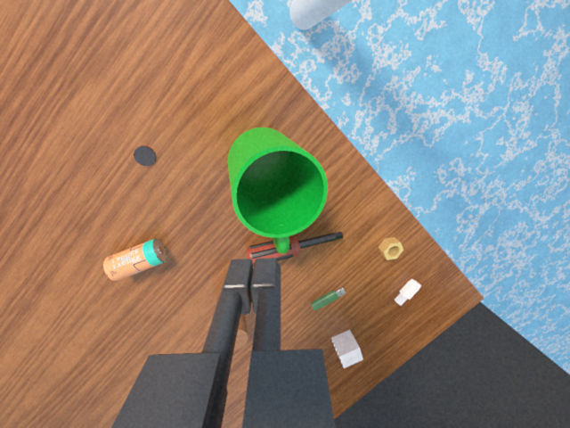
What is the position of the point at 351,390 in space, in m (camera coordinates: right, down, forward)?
(0.127, 0.339, 0.492)

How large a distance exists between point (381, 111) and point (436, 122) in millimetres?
266

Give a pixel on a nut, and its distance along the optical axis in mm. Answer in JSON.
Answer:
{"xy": [394, 251], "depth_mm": 348}

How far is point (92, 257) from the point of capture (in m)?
0.263

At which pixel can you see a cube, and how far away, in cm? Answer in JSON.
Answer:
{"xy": [346, 349], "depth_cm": 38.5}

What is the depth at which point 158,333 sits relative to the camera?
32.5 centimetres

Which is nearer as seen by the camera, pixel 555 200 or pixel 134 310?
pixel 134 310

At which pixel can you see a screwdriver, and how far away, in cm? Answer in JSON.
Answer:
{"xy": [294, 250], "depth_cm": 28.8}

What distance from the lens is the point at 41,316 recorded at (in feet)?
0.913

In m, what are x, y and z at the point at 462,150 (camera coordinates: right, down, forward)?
(0.792, -0.284, 1.144)

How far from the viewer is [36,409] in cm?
33.3

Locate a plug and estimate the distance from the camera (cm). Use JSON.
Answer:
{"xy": [328, 298], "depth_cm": 35.6}

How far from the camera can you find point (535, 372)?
20.85 inches

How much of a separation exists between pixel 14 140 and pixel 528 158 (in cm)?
176.6

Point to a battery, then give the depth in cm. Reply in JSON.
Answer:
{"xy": [134, 259], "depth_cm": 24.8}

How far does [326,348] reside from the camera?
0.417 m

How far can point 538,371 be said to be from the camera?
528mm

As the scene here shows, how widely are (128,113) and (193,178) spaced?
0.074m

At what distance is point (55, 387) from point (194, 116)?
0.383 meters

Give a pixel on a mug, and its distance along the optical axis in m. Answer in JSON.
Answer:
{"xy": [275, 185], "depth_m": 0.270}

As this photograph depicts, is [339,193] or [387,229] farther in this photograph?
[387,229]

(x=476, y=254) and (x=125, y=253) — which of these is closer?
(x=125, y=253)

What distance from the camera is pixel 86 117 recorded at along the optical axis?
0.211 meters
